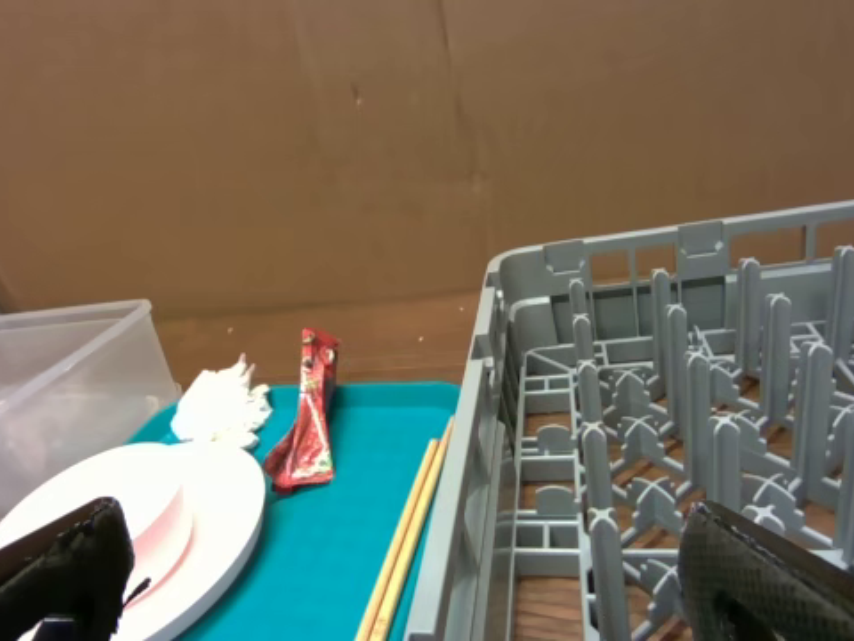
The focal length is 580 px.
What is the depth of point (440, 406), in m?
0.452
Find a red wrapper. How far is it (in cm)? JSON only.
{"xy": [298, 462], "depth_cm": 40.7}
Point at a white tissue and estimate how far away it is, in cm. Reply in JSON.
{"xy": [223, 412], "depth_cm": 48.0}
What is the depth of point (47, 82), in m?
0.690
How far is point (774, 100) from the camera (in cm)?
47.9
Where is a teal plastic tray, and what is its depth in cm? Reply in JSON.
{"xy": [298, 595], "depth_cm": 32.0}
